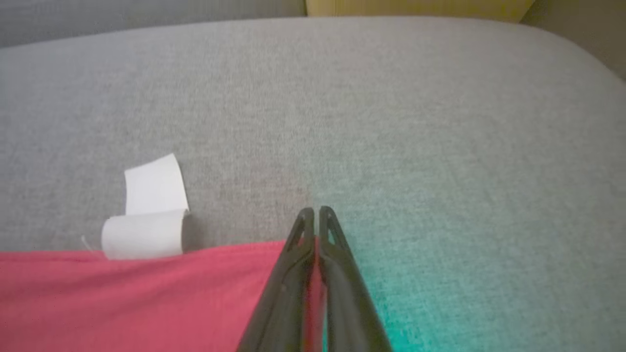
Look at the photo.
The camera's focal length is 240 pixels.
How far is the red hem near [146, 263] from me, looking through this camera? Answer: Roughly 9.4 centimeters from the viewpoint.
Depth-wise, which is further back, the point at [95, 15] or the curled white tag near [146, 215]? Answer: The point at [95, 15] is the farther one.
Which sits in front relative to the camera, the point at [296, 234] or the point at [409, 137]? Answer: The point at [296, 234], it seems.
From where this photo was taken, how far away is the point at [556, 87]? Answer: It's roughly 17.4 centimeters from the lens.
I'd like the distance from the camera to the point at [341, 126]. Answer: About 13.8 centimeters.
